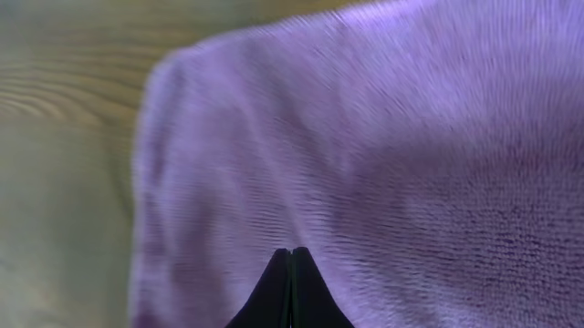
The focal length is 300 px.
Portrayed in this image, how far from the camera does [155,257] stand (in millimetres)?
200

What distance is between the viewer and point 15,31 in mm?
379

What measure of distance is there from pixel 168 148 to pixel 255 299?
0.517 ft

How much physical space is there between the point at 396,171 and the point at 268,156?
0.063 m

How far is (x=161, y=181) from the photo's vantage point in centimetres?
19.9

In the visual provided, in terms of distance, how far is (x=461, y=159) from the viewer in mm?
102

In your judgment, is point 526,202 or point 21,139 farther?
point 21,139

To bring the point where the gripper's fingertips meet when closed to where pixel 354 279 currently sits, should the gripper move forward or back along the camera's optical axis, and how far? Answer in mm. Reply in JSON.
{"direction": "forward", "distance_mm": 27}

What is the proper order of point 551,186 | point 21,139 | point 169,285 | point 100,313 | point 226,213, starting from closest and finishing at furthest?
point 551,186 < point 226,213 < point 169,285 < point 100,313 < point 21,139

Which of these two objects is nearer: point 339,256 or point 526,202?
point 526,202

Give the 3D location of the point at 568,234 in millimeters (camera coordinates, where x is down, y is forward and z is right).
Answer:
(21, 86, 82)

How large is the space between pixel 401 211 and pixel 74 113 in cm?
30.3

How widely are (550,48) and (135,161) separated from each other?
0.235m

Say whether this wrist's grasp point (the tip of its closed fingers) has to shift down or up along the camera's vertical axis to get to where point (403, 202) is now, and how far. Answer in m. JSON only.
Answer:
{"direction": "up", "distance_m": 0.020}

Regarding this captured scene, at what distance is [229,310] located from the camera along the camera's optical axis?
0.160 m

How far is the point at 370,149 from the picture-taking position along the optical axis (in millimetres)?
120

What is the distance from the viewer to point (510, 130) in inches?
3.74

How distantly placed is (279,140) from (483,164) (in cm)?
8.5

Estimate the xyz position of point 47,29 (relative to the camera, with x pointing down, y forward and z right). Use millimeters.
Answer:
(-147, 323, -266)

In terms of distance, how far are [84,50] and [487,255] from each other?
0.337 meters

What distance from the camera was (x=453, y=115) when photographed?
0.341ft

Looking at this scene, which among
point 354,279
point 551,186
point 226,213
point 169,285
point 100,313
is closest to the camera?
point 551,186

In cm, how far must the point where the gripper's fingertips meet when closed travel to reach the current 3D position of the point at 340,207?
4.2

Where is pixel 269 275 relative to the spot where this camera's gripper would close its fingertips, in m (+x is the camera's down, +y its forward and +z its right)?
(-0.007, -0.022, -0.005)

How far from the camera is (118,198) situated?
0.229 metres

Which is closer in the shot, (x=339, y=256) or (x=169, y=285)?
(x=339, y=256)

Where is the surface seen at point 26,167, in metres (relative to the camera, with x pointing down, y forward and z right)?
(0.005, 0.344, -0.309)
